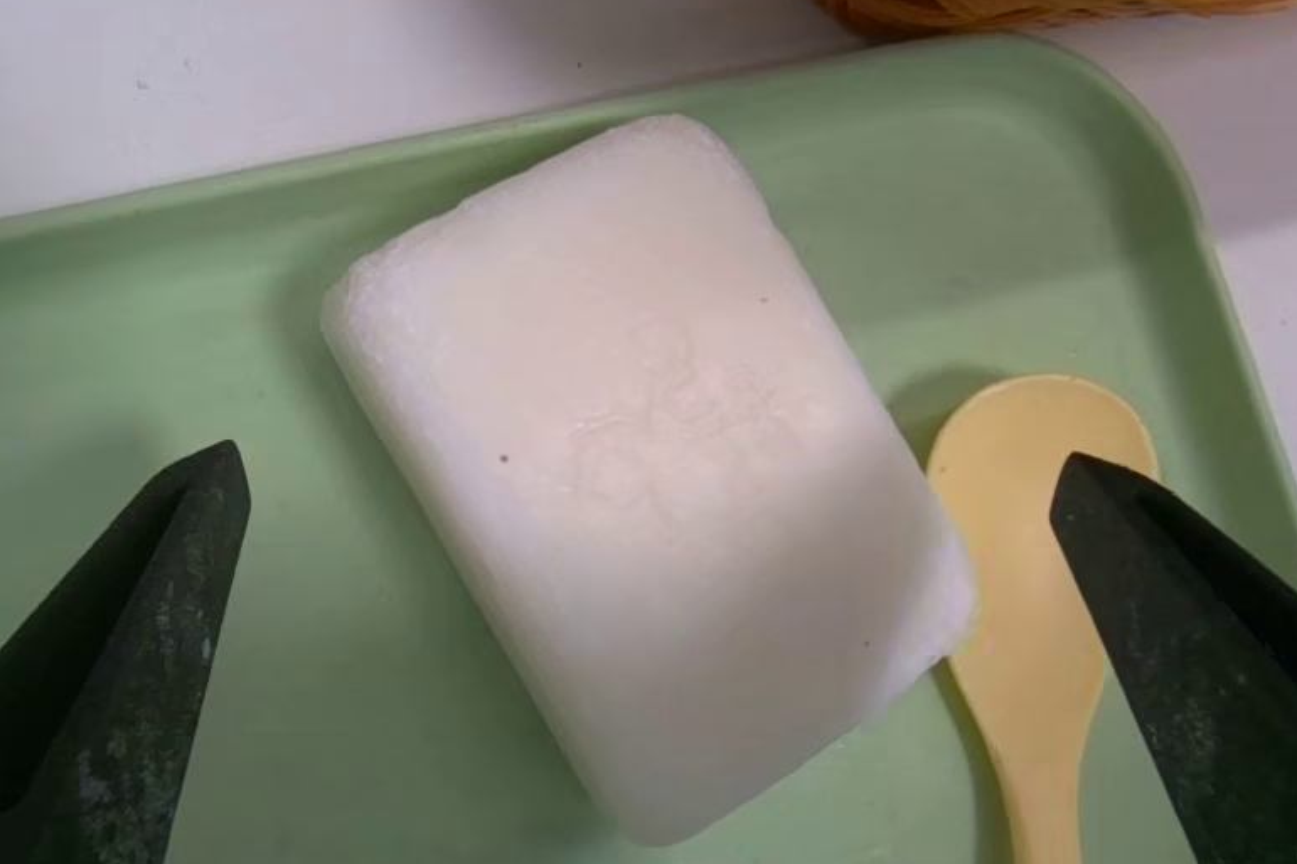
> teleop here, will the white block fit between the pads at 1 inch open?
no
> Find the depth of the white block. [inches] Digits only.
5.5
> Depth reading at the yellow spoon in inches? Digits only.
6.7
